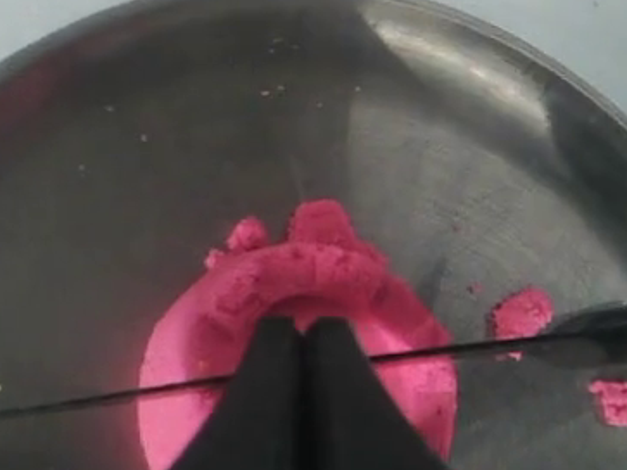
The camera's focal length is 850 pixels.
1. distance camera pixel (508, 425)
Use meters.
0.230
2. distance camera pixel (80, 311)
Use meters.
0.188
3. Given 0.4 meters, is pixel (35, 71) nearer the camera than that? Answer yes or no.
Yes
4. What distance is pixel (240, 99) from the camera at? Use meters.
0.214
